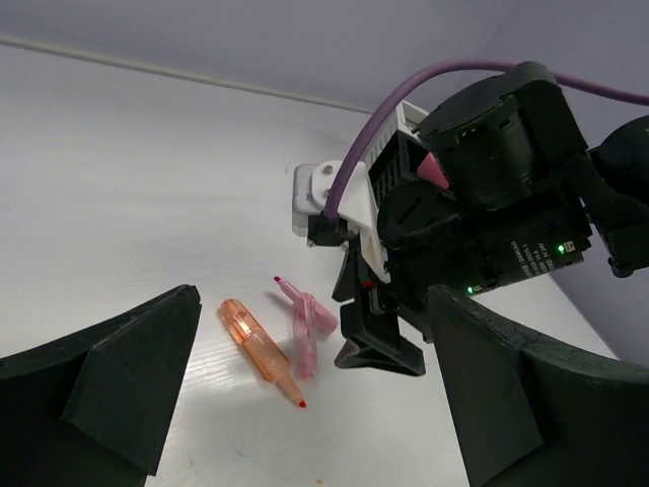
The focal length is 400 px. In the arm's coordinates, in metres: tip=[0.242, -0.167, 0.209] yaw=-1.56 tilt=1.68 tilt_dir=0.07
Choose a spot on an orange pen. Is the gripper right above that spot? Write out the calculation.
Orange pen: at (248, 334)
Where the gripper would land: (192, 461)
Offset right in the image ≈ 0.021 m
Offset up in the image ≈ 0.104 m
Image right, in the arm's axes = (cos(yaw), sin(yaw)) = (cos(-1.56), sin(-1.56)) = (0.011, -1.000)
Image up, in the arm's axes = (-sin(yaw), cos(yaw)) = (1.000, 0.011)
Move = offset right · image right + offset up · image up = 0.021 · (0.011, -1.000) + 0.104 · (1.000, 0.011) = (0.104, -0.020) m
Goal = tip + move = (0.242, -0.167) + (0.104, -0.020) = (0.346, -0.187) m
Length of the move = √(0.104² + (-0.020)²) = 0.106 m
Lined up (within 0.02 m)? 0.106 ≥ 0.02, so no
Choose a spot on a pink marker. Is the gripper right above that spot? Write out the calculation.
Pink marker: at (302, 308)
Where the gripper would land: (192, 461)
Offset right in the image ≈ 0.070 m
Offset up in the image ≈ 0.145 m
Image right, in the arm's axes = (cos(yaw), sin(yaw)) = (cos(-1.56), sin(-1.56)) = (0.011, -1.000)
Image up, in the arm's axes = (-sin(yaw), cos(yaw)) = (1.000, 0.011)
Move = offset right · image right + offset up · image up = 0.070 · (0.011, -1.000) + 0.145 · (1.000, 0.011) = (0.146, -0.068) m
Goal = tip + move = (0.242, -0.167) + (0.146, -0.068) = (0.388, -0.235) m
Length of the move = √(0.146² + (-0.068)²) = 0.161 m
Lined up (within 0.02 m)? 0.161 ≥ 0.02, so no
